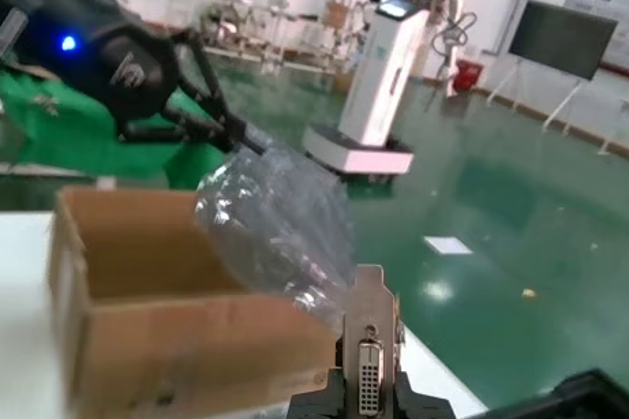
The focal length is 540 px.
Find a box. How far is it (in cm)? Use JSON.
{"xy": [164, 341], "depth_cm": 51.4}
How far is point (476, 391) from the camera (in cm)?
192.8
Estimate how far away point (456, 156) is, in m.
5.00
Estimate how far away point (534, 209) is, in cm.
420.4
